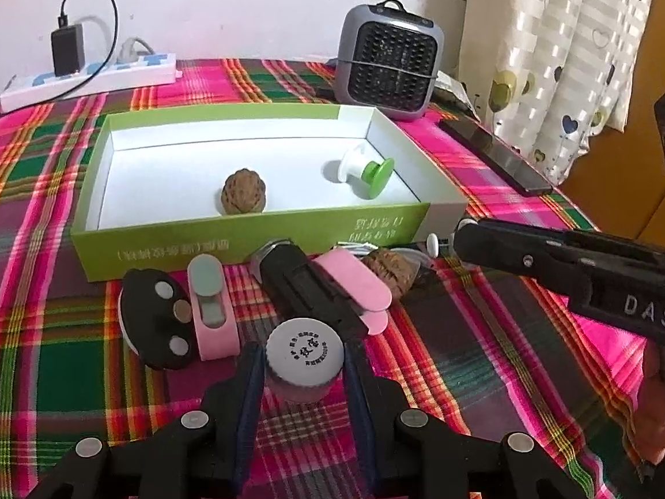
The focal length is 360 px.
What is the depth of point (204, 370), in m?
0.147
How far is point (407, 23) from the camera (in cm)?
30.5
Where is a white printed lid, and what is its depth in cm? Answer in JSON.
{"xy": [304, 347], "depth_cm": 11.5}
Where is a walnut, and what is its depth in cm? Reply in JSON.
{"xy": [243, 193], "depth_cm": 20.0}
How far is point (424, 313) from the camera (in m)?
0.190
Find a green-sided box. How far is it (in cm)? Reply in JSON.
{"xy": [243, 246], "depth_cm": 18.4}
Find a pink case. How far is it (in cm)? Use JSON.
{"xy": [211, 312], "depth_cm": 14.8}
